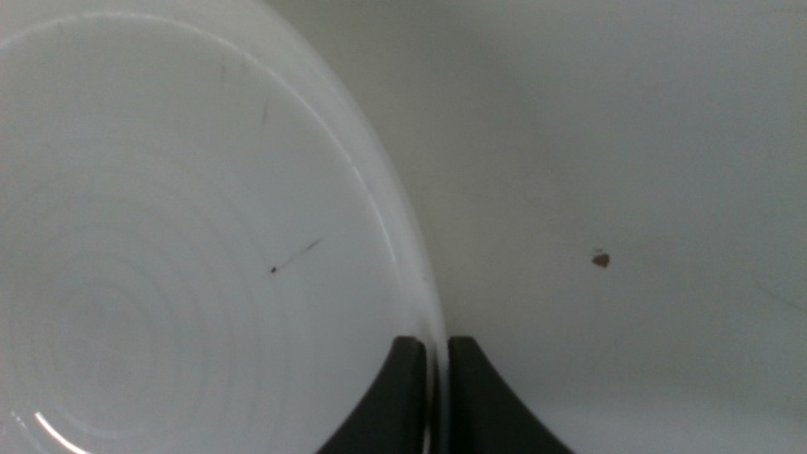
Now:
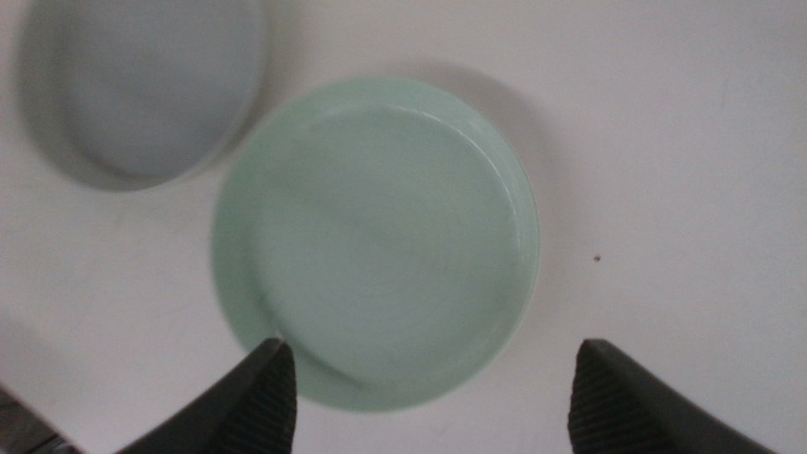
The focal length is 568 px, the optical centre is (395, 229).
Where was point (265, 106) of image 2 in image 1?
out of view
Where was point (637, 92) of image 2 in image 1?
out of view
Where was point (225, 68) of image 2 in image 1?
out of view
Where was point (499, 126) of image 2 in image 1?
out of view
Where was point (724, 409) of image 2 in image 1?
out of view
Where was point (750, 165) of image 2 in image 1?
out of view
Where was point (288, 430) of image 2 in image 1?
on the gripper
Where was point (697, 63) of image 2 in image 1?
out of view
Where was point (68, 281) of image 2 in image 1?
out of view
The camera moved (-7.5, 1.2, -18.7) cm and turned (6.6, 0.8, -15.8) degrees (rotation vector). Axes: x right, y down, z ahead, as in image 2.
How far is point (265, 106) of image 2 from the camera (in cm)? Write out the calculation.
In image 1: out of view, so can't triangulate
Estimated depth: about 35.3 cm
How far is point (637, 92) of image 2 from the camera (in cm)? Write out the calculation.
In image 1: out of view, so can't triangulate
Estimated depth: about 30.2 cm
